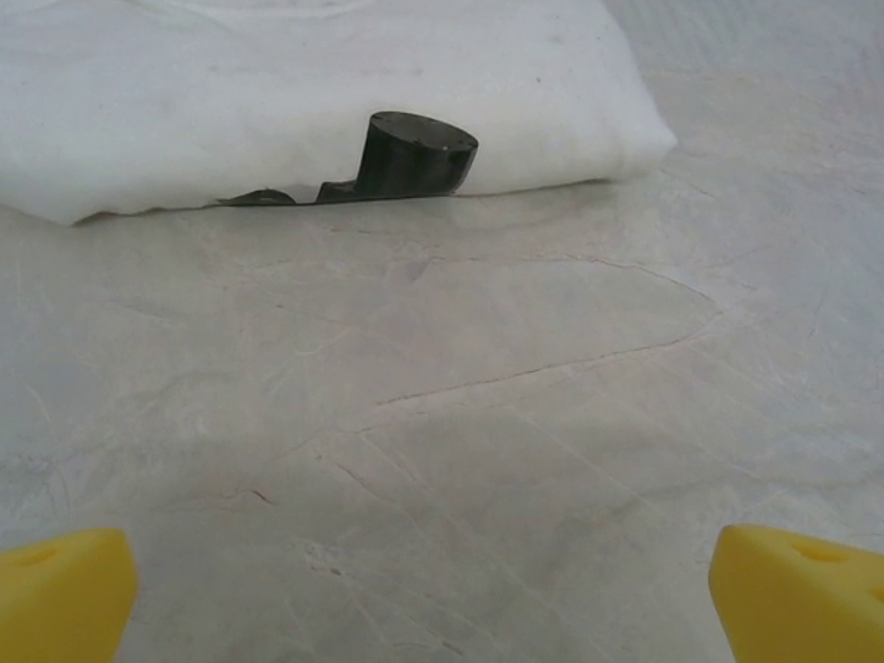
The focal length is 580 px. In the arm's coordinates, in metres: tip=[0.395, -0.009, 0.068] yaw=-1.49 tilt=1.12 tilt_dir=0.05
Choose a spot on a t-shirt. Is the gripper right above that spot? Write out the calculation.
T-shirt: at (293, 77)
Where the gripper would land: (408, 627)
Gap right in the picture ≈ -0.040 m
Gap up in the picture ≈ 0.153 m
Picture right, in the arm's axes = (cos(yaw), sin(yaw)) = (cos(-1.49), sin(-1.49)) = (0.081, -0.997)
Picture up, in the arm's axes = (-sin(yaw), cos(yaw)) = (0.997, 0.081)
Move = gap right × picture right + gap up × picture up = -0.040 × (0.081, -0.997) + 0.153 × (0.997, 0.081) = (0.149, 0.052) m
Goal = tip + move = (0.395, -0.009) + (0.149, 0.052) = (0.544, 0.043) m
Length of the move = √(0.149² + 0.052²) = 0.158 m
Lined up (within 0.02 m)? 0.158 ≥ 0.02, so no
